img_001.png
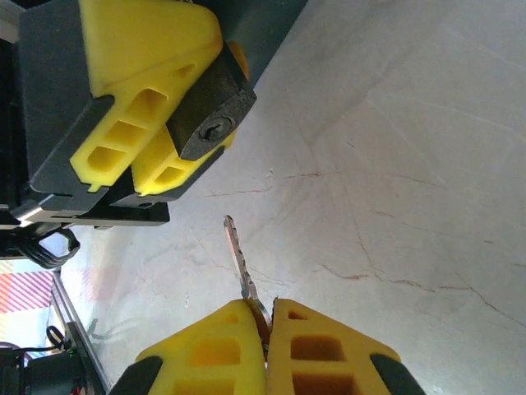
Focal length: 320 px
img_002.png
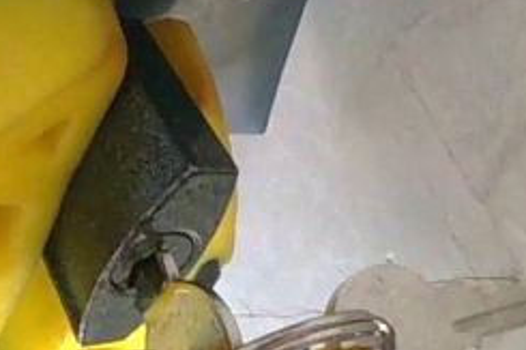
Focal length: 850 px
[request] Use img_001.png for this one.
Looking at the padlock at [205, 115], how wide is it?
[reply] 0.019 meters
